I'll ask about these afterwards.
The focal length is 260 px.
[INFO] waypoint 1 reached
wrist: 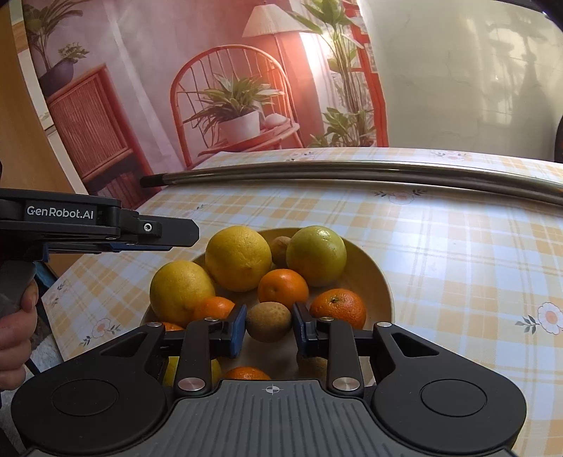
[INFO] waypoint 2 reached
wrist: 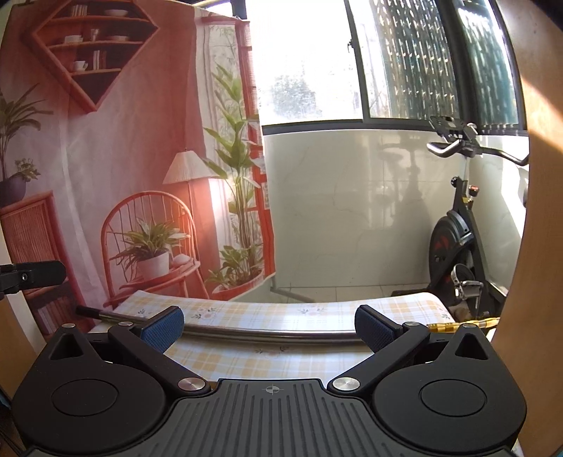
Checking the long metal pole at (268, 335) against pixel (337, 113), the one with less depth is the long metal pole at (268, 335).
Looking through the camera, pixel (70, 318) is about 67.9 cm away.
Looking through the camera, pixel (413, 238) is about 145.7 cm away.
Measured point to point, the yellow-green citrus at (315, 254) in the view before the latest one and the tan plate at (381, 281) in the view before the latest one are 5.0 cm apart.
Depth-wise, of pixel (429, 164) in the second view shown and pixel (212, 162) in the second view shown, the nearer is pixel (212, 162) in the second view shown.
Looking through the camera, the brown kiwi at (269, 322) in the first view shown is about 12.4 cm away.
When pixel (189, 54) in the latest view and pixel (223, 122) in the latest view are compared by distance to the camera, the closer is pixel (189, 54) in the latest view.
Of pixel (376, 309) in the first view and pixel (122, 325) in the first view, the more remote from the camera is pixel (122, 325) in the first view.
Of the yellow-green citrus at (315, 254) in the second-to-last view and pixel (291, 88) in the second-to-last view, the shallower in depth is the yellow-green citrus at (315, 254) in the second-to-last view.
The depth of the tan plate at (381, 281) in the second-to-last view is 16.6 cm.
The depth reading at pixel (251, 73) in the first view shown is 70.7 cm.
